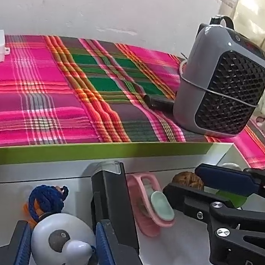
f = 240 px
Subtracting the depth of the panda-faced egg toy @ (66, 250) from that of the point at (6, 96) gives 12 centimetres.
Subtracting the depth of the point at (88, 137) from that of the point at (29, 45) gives 12 centimetres.
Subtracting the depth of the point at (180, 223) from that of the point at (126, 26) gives 34 centimetres.
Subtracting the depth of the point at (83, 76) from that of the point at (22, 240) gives -22 centimetres.
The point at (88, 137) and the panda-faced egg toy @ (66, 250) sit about 12 centimetres from each other.
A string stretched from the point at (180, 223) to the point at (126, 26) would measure 47 centimetres.
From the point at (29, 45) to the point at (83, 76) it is 12 centimetres.
